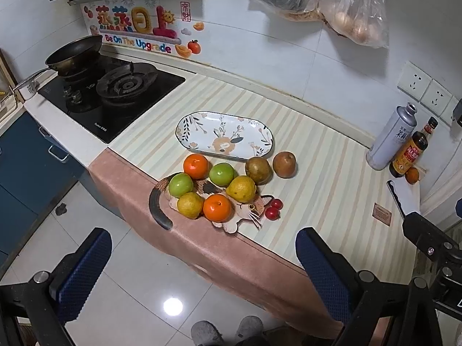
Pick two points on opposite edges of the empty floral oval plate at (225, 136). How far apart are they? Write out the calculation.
True size ≈ 28.6 cm
Edges: (175, 127), (274, 146)
Size in pixels = √((274 − 175)² + (146 − 127)²) = 101 px
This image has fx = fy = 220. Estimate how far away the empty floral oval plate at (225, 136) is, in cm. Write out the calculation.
Depth = focal length × true size / size in pixels = 220 × 28.6 / 101 = 62.3 cm
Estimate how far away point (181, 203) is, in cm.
48.0
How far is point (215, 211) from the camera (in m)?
0.468
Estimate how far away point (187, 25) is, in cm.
71.1
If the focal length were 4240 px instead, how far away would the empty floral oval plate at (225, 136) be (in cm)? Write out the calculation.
Depth = focal length × true size / size in pixels = 4240 × 28.6 / 101 = 1200.6 cm
